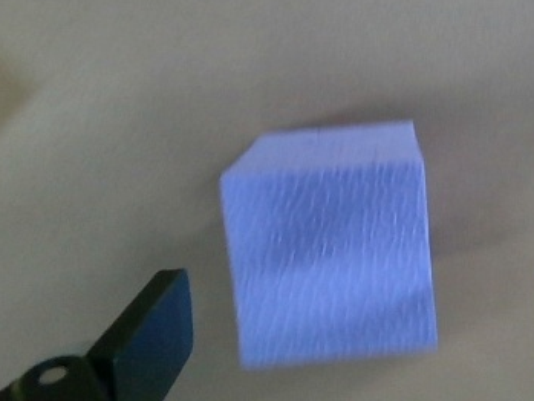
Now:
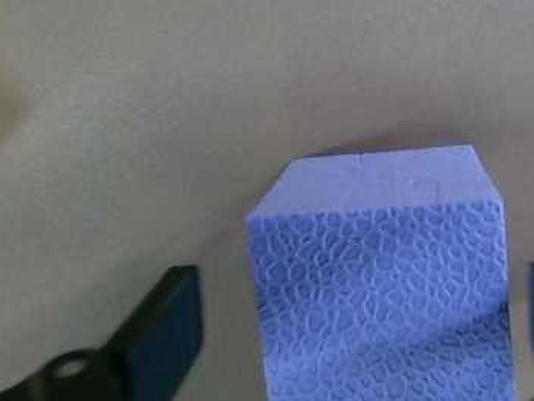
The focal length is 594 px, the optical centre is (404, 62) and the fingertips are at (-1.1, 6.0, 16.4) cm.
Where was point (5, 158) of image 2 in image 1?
[12, 134]
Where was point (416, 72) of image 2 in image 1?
[367, 60]
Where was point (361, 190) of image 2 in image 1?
[315, 158]
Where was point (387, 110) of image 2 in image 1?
[342, 92]
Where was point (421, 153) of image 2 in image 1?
[369, 129]
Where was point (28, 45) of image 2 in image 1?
[35, 34]
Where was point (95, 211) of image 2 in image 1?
[90, 180]
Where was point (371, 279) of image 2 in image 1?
[319, 227]
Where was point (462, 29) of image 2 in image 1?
[405, 25]
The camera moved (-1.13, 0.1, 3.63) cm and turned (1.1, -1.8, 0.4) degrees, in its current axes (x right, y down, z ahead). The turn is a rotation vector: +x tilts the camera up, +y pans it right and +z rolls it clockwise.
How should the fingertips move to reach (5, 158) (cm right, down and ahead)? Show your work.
In image 1: (12, 134)
Lens distortion: small
Without the rotation = (12, 134) rotated by (-1.1, 1.8, -0.4) degrees = (38, 147)
Shift in x = 38 - 5 = 33 px
Pixels from centre = 38 - 404 = -366 px
Depth = (focal length × move right - pixels from centre × move ahead) / shift = (594 × (-1.13) - (-366) × 3.63) / 33 = (-671.22 - (-1328.58)) / 33 = 657.36 / 33 = 19.9 cm
Right of the camera ≈ -13.5 cm
Down from the camera ≈ 3.3 cm
Offset = (right, down, depth) - fingertips = (-13.5, 3.3, 19.9) - (-1.1, 6.0, 16.4) = (-12.4, -2.7, 3.5) cm
Between the fingers? no
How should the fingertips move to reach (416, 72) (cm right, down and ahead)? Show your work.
In image 1: (367, 60)
Lens distortion: small
Without the rotation = (367, 60) rotated by (-1.1, 1.8, -0.4) degrees = (386, 72)
Shift in x = 386 - 416 = -30 px
Pixels from centre = 386 - 404 = -18 px
Depth = (focal length × move right - pixels from centre × move ahead) / shift = (594 × (-1.13) - (-18) × 3.63) / (-30) = (-671.22 - (-65.34)) / (-30) = -605.88 / (-30) = 20.2 cm
Right of the camera = (x - centre x) × depth / focal length = (416 - 404) × 20.2 / 594 = 0.4 cm
Down from the camera = (y - centre y) × depth / focal length = (72 - 62) × 20.2 / 594 = 0.3 cm
Offset = (right, down, depth) - fingertips = (0.4, 0.3, 20.2) - (-1.1, 6.0, 16.4) = (1.5, -5.7, 3.8) cm
Between the fingers? no
